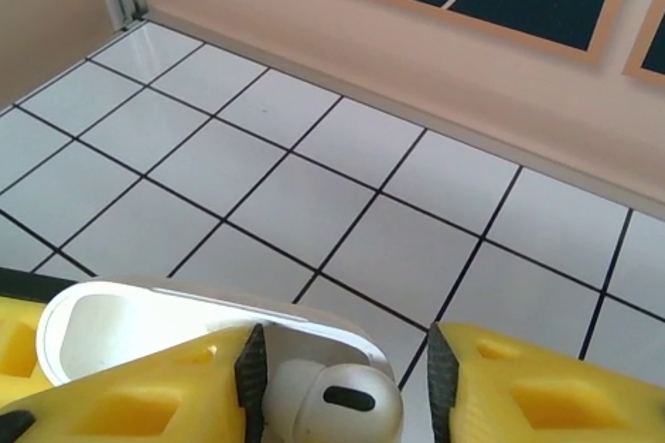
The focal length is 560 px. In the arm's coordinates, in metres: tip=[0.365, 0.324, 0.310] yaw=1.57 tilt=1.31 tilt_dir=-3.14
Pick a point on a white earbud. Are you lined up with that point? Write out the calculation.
White earbud: at (338, 412)
Where the gripper would land if lowered vertically: (345, 355)
Gap right in the picture ≈ -0.001 m
Gap up in the picture ≈ -0.010 m
Picture right, in the arm's axes = (cos(yaw), sin(yaw)) = (cos(1.57), sin(1.57)) = (0.001, 1.000)
Picture up, in the arm's axes = (-sin(yaw), cos(yaw)) = (-1.000, 0.001)
Move = gap right × picture right + gap up × picture up = -0.001 × (0.001, 1.000) + (-0.010) × (-1.000, 0.001) = (0.010, -0.001) m
Target = tip + move = (0.365, 0.324) + (0.010, -0.001) = (0.375, 0.323) m
Length of the move = √(0.010² + (-0.001)²) = 0.010 m
Lined up (within 0.02 m)? 0.010 < 0.02, so yes
